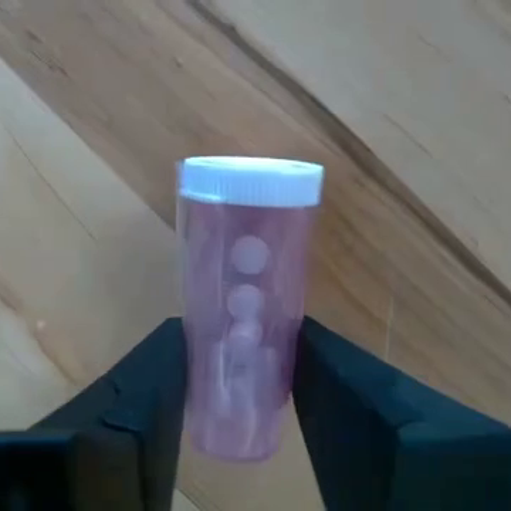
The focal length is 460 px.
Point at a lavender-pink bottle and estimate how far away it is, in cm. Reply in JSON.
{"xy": [249, 198], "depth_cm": 8.3}
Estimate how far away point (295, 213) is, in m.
0.09
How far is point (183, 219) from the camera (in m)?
0.09
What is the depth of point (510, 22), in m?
0.09
